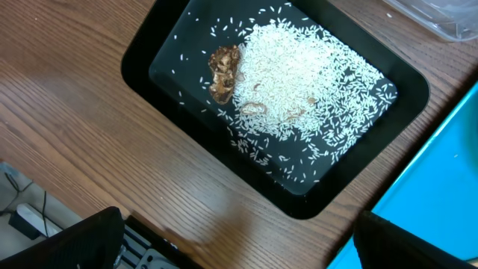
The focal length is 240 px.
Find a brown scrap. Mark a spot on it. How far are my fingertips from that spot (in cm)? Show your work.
Where the fingertips would meet: at (237, 221), depth ≈ 9.5 cm
Brown scrap: at (223, 71), depth ≈ 25.7 cm
Ahead = object depth - fingertip depth = 25.7 - 9.5 = 16.2 cm
Right of the fingertips ≈ -1.6 cm
Down from the fingertips ≈ -10.1 cm
Distance = √(ahead² + right² + down²) = √(16.2² + (-1.6)² + (-10.1)²) = 19.2 cm
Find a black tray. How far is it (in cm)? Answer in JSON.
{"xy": [138, 63], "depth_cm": 27.9}
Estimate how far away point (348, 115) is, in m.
0.27
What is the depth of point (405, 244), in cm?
6.8
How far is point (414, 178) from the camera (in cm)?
26.4
